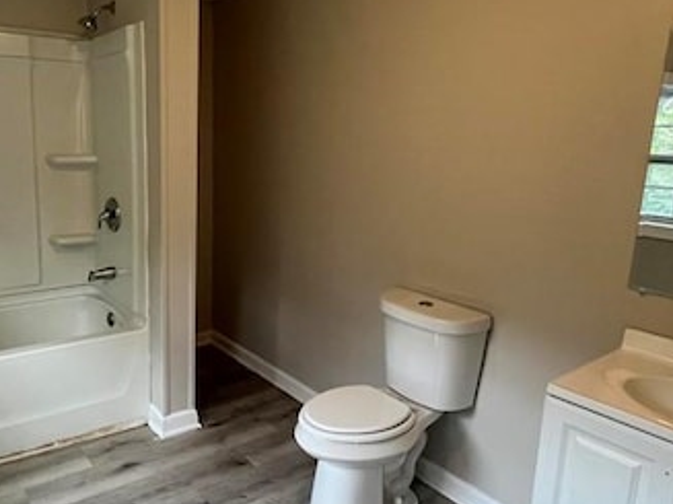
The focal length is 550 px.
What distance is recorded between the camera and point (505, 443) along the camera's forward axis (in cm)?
229

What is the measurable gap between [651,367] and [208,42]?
9.36 ft

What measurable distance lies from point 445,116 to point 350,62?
577 mm

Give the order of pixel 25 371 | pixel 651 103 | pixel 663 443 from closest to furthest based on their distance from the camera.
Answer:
pixel 663 443, pixel 651 103, pixel 25 371

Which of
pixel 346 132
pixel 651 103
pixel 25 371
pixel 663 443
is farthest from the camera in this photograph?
pixel 346 132

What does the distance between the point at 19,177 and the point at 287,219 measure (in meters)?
1.51

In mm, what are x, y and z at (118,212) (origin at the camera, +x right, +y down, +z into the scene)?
(-1177, -211, 2724)

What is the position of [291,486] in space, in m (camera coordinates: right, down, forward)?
(-0.22, 1.00, 2.38)

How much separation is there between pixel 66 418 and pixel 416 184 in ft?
6.33

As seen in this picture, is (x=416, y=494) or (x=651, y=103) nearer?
(x=651, y=103)

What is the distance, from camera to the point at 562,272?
6.77ft

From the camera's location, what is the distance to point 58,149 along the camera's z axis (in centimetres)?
281

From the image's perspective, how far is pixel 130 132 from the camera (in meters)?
2.48

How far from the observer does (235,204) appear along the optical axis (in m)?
3.41

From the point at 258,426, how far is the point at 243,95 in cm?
189

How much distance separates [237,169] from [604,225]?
80.6 inches

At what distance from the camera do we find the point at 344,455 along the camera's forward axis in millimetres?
2013

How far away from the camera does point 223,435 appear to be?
2693 mm

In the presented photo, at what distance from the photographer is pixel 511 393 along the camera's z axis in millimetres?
2251

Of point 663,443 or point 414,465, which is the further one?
point 414,465

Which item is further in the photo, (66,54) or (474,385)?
(66,54)

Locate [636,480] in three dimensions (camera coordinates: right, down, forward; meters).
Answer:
(0.69, 0.55, 1.54)

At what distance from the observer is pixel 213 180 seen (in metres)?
3.57
